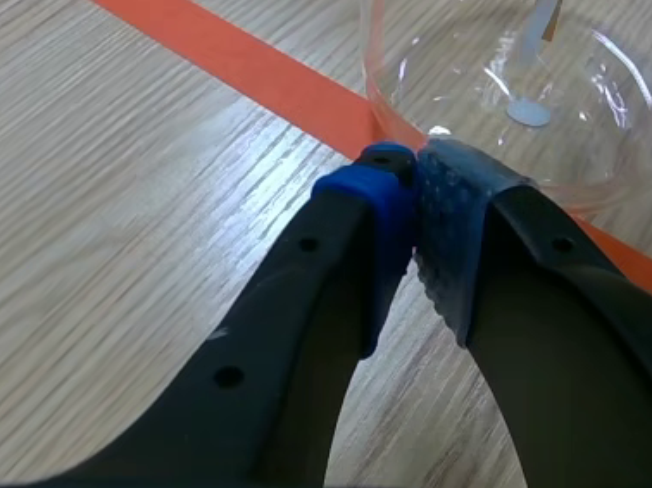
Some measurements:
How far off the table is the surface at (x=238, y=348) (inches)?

Approximately 3.3 in.

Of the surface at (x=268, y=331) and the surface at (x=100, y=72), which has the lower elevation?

The surface at (x=100, y=72).

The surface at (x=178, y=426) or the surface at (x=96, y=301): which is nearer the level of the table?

The surface at (x=96, y=301).

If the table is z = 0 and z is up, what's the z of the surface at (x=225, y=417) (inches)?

Approximately 3.5 in.

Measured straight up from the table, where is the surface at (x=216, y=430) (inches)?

Approximately 3.5 in.

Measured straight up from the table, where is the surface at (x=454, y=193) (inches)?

Approximately 2.4 in.

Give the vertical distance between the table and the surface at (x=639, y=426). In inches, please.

Approximately 3.2 in.

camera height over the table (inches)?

Approximately 6.0 in.

